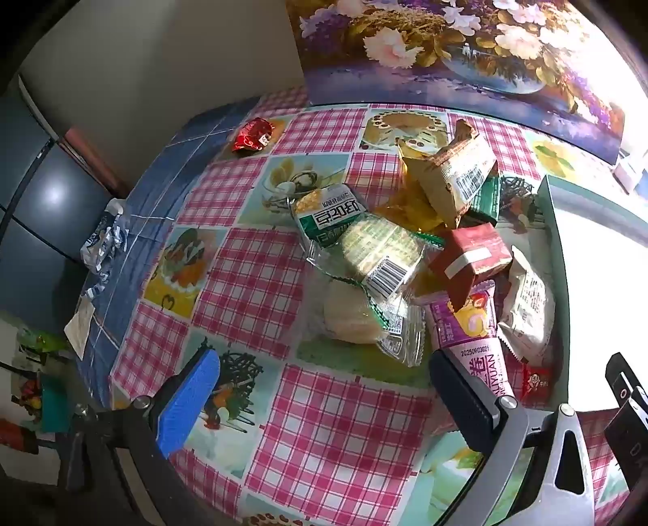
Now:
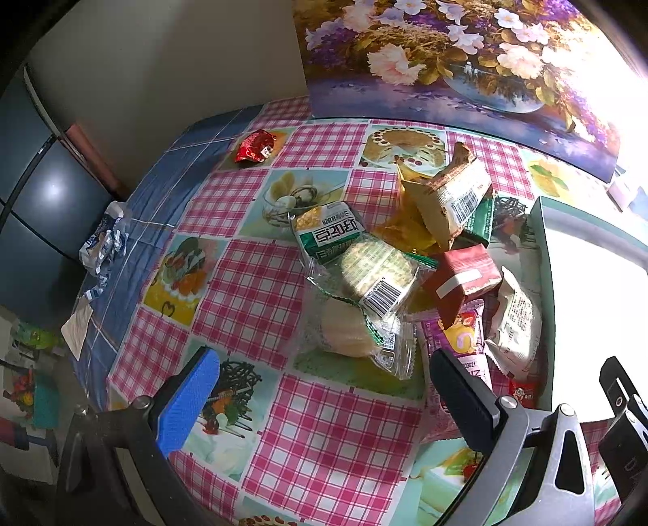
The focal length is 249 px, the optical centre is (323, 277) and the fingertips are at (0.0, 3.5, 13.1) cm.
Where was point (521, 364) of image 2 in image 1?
[536, 349]
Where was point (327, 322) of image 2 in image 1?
[330, 308]
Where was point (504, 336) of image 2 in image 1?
[517, 318]
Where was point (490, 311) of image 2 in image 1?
[501, 294]
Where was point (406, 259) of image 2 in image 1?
[411, 237]
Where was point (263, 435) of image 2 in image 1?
[266, 430]
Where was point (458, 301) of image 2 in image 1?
[468, 281]
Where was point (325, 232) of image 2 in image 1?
[326, 214]
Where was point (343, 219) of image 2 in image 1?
[344, 201]
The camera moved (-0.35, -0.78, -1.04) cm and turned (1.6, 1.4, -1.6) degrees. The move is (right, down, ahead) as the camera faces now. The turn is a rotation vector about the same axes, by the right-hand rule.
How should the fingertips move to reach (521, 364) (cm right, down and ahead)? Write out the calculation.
Match in image 1: (536, 349)
Lens distortion: too large to triangulate
Estimated depth ≈ 14.4 cm
Right of the camera ≈ 16.1 cm
Down from the camera ≈ 7.1 cm
From the fingertips = (right, down, depth) − fingertips = (16.1, 7.1, 14.4) − (0.0, 3.5, 13.1) = (16.1, 3.6, 1.3) cm
Would the fingertips close on that exact spot? no
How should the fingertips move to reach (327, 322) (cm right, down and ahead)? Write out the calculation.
Match in image 1: (330, 308)
Lens distortion: small
With the camera's turn undone = (330, 308) rotated by (-1.6, -1.4, 1.6) degrees = (323, 315)
Shift in y = 315 − 322 = -7 px, too small to triangulate
Estimated depth ≈ 18.3 cm
Right of the camera = (x − centre x) × depth / focal length = (327 − 323) × 18.3 / 249 = 0.3 cm
Down from the camera = (y − centre y) × depth / focal length = (322 − 277) × 18.3 / 249 = 3.3 cm
From the fingertips = (right, down, depth) − fingertips = (0.3, 3.3, 18.3) − (0.0, 3.5, 13.1) = (0.3, -0.2, 5.2) cm
Would the fingertips close on that exact spot? no
